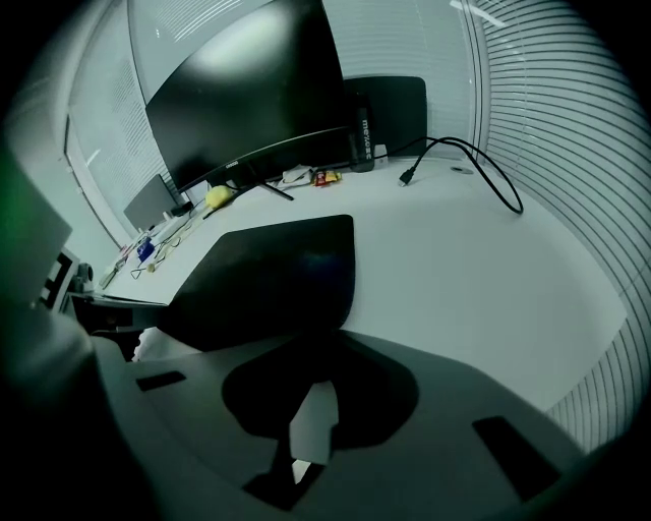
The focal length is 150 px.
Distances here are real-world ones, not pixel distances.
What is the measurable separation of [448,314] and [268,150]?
0.423 meters

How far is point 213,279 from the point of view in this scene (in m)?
0.184

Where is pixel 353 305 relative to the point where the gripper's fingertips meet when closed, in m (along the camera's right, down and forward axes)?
(0.031, -0.010, 0.028)

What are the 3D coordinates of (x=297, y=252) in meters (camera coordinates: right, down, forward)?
(-0.037, -0.007, 0.188)

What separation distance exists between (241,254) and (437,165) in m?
0.536

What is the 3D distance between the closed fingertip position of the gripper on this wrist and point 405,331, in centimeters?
7.1

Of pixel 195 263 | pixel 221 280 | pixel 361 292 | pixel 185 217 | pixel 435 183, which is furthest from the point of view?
pixel 185 217

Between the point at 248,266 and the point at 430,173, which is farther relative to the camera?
the point at 430,173

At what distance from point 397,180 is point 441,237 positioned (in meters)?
0.199

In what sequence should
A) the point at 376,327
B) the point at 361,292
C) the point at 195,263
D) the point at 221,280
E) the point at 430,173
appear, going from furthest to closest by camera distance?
the point at 430,173
the point at 195,263
the point at 221,280
the point at 361,292
the point at 376,327

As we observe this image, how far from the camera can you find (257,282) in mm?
165

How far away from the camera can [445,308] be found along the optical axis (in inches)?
4.46

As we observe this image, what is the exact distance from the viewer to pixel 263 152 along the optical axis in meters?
0.299

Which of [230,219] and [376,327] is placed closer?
[376,327]

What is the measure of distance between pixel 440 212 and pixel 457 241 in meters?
0.069

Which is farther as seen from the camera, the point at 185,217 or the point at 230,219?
the point at 185,217

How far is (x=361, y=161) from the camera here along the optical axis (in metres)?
0.355

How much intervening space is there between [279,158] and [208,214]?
0.288m

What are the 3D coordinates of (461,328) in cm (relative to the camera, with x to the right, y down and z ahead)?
(11.3, 5.9, 9.8)

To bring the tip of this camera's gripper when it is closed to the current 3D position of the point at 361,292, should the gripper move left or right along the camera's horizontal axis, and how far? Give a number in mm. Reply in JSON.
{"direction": "right", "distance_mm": 40}

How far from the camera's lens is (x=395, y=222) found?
0.205 m

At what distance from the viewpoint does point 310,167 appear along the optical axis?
38.1cm

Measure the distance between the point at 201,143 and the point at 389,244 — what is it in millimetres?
513

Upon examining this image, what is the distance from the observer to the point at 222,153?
0.305m

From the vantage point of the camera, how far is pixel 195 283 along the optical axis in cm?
18.5

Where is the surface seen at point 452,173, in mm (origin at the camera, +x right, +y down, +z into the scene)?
(321, -217, 300)
